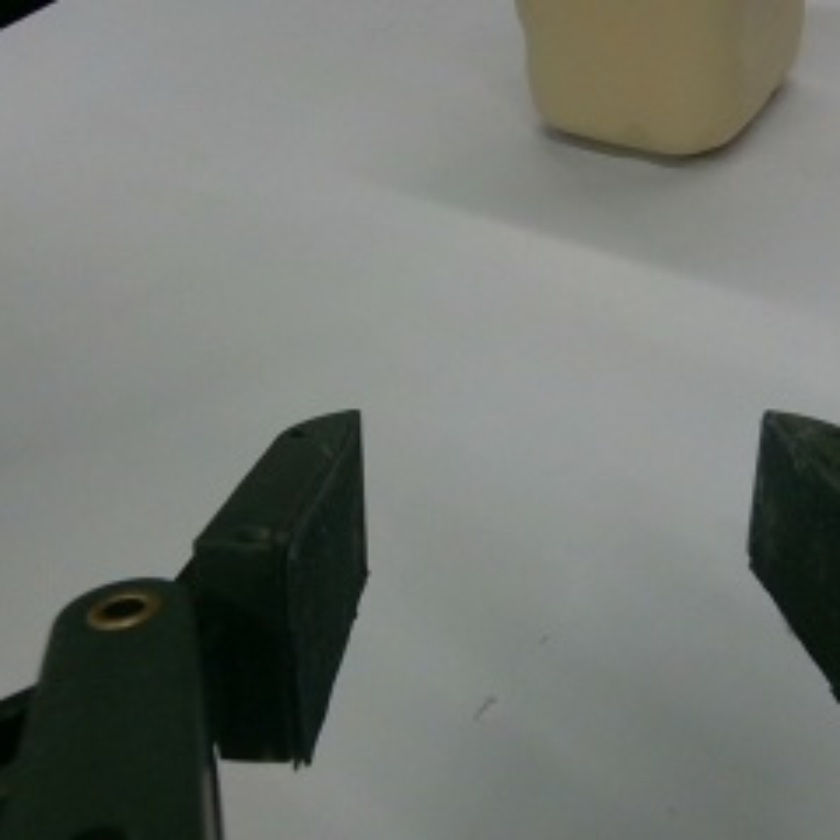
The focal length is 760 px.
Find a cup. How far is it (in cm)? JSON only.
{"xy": [663, 61], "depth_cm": 23.5}
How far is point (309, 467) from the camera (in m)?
0.085
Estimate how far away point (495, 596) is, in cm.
17.3
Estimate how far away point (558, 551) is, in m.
0.178
